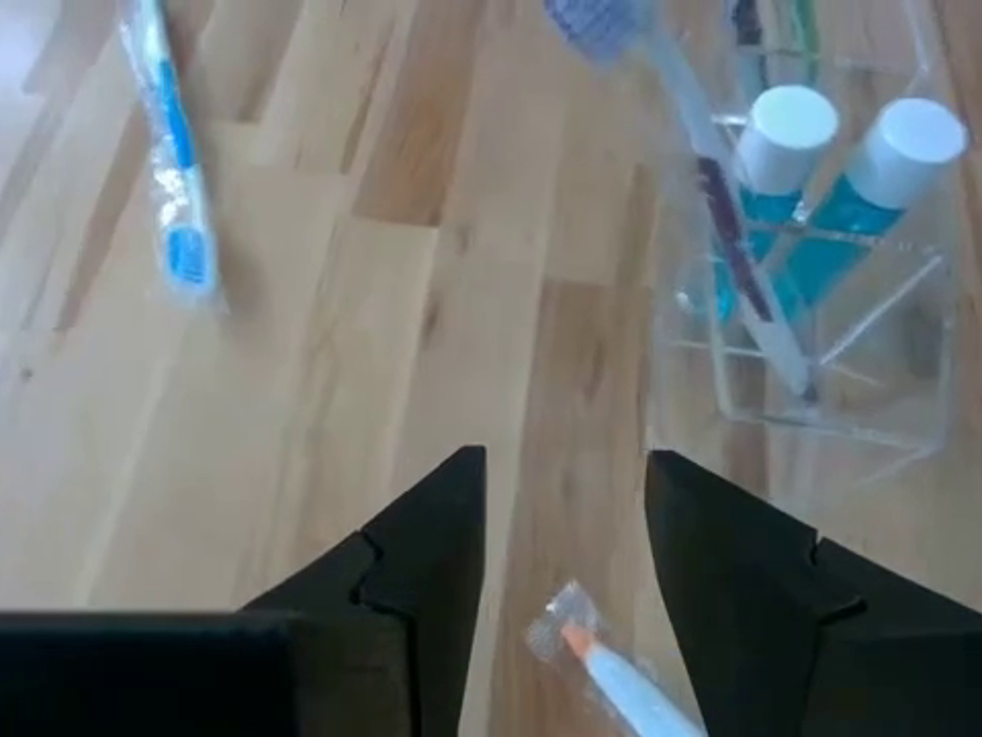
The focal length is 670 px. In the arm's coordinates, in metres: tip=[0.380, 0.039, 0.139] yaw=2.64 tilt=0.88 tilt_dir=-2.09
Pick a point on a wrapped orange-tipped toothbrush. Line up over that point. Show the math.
Wrapped orange-tipped toothbrush: pixel (612, 672)
Spot straight below the gripper: (538, 626)
Gap right in the image ≈ 0.022 m
Gap up in the image ≈ -0.014 m
Image right, in the arm's axes = (cos(yaw), sin(yaw)) = (cos(2.64), sin(2.64)) = (-0.877, 0.481)
Image up, in the arm's axes = (-sin(yaw), cos(yaw)) = (-0.481, -0.877)
Move = gap right × image right + gap up × image up = 0.022 × (-0.877, 0.481) + (-0.014) × (-0.481, -0.877) = (-0.013, 0.023) m
Target = tip + move = (0.380, 0.039) + (-0.013, 0.023) = (0.367, 0.062) m
Length of the move = √((-0.013)² + 0.023²) = 0.026 m
Lined up before the move (within 0.02 m)? 0.026 ≥ 0.02, so no
